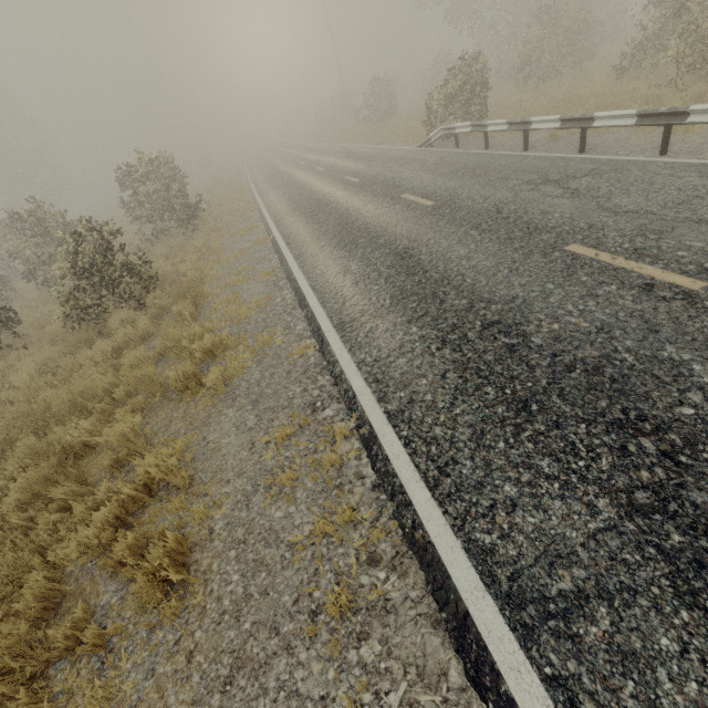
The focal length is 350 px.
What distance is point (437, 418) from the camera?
3.51m

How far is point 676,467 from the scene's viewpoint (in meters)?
2.47

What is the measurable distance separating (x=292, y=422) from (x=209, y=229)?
532 inches

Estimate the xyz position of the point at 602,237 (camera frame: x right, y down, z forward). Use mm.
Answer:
(3538, -1663, 5043)

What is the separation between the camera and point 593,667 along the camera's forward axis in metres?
1.90

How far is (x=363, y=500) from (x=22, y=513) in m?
4.36

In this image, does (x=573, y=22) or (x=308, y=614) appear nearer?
(x=308, y=614)

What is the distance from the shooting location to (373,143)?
21656 mm

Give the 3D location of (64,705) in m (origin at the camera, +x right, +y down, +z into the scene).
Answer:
(-2.21, 2.68, 2.70)

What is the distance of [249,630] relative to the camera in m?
2.71

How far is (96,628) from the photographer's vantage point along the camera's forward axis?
2963 millimetres

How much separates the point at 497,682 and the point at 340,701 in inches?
38.8

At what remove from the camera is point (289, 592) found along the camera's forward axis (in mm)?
2838

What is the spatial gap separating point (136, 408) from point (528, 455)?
5.44 meters

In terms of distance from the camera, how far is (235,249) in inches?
471

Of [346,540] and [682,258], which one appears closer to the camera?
[346,540]

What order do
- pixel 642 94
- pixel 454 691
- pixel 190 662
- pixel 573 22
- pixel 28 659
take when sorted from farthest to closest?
pixel 573 22, pixel 642 94, pixel 28 659, pixel 190 662, pixel 454 691

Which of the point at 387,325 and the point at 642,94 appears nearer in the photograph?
the point at 387,325

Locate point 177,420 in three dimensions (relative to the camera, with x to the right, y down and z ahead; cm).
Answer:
(-257, 97, 516)

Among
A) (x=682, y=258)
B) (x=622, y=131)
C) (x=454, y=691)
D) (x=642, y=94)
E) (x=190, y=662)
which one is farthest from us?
(x=642, y=94)

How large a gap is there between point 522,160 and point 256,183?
18.6 meters

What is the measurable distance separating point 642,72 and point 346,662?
20.2 meters

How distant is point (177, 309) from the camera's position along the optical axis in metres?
8.16
